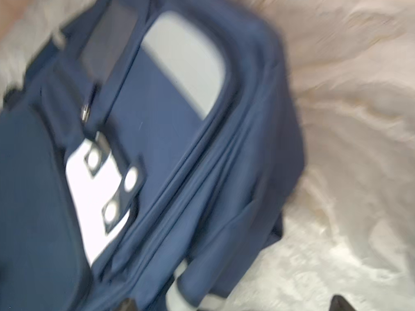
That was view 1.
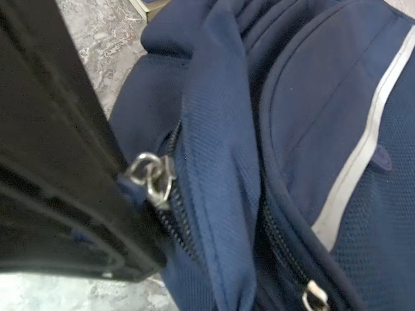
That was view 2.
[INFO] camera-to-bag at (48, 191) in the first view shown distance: 0.269 meters.
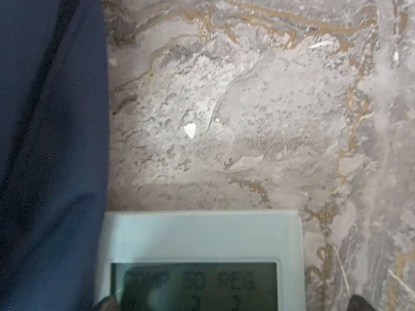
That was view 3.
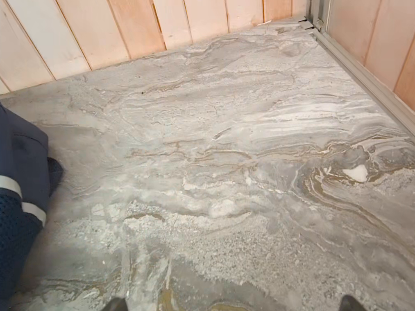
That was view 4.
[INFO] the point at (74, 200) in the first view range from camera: 0.254 meters.
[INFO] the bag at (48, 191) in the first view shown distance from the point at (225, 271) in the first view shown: 0.186 meters.
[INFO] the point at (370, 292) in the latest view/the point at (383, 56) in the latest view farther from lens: The point at (383, 56) in the latest view.
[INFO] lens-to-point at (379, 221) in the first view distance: 0.199 meters.
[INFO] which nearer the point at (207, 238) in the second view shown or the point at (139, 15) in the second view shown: The point at (207, 238) in the second view shown.
